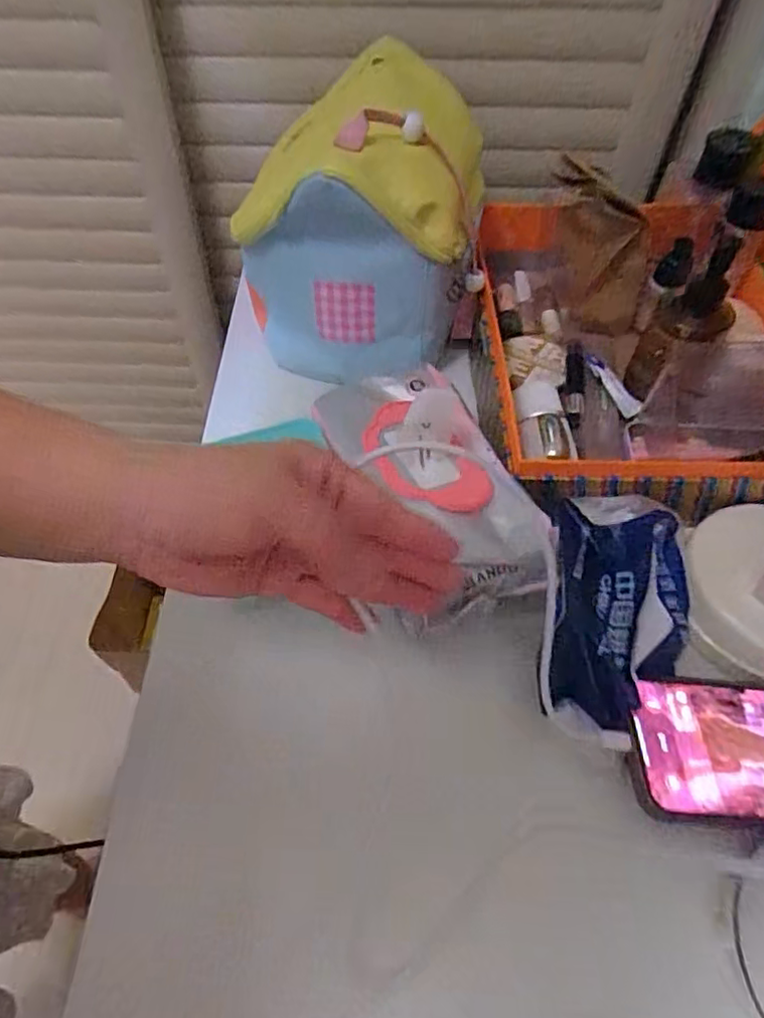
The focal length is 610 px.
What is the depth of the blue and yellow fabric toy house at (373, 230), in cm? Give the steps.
Edges: (381, 37), (381, 376)
Physical size ≈ 27.6 cm
Size in the image = 376 - 37 = 339 px
Distance = focal length · physical size / size in the image = 610 · 27.6 / 339 = 49.7 cm
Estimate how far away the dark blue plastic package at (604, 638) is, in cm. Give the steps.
Edges: (627, 497), (617, 749)
Physical size ≈ 15.5 cm
Size in the image = √((627 - 617)² + (749 - 497)²) = 252 px
Distance = focal length · physical size / size in the image = 610 · 15.5 / 252 = 37.5 cm
